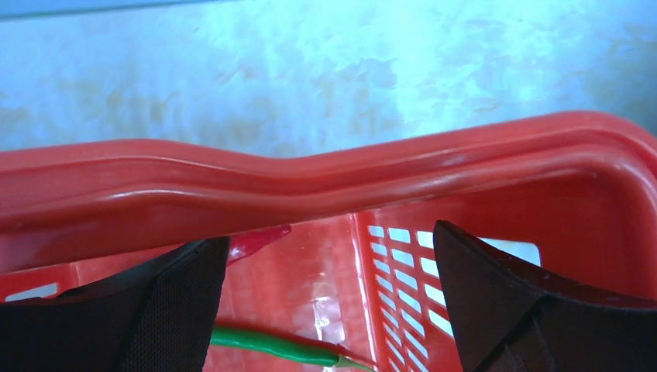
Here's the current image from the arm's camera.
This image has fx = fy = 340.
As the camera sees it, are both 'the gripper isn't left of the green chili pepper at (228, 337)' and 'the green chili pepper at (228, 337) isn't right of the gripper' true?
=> yes
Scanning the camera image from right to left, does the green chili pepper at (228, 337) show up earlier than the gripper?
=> no
